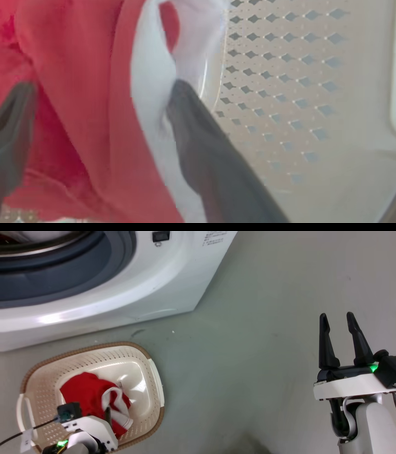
Q: Please report the distance between the lens and the basket at [288, 4]. A rough figure will do.
A: 226 mm.
Q: 300 mm — is the spot at pixel [365, 205] closer than that to the camera? Reply YES or NO.
A: YES.
Q: So how far away from us is the spot at pixel [300, 23] in this picture? A rough figure will do.
A: 220 mm.
Q: From this vantage point, how far off is the spot at pixel [385, 67]? A rough figure will do.
A: 181 mm.
Q: What's the range from the camera to the spot at pixel [343, 111]? A rough figure will do.
A: 197 mm.
Q: Let me know the depth of the spot at pixel [290, 170]. A rough figure will do.
A: 213 mm.
Q: Between the spot at pixel [226, 179] and the spot at pixel [345, 8], which is nearer the lens?
A: The spot at pixel [226, 179].
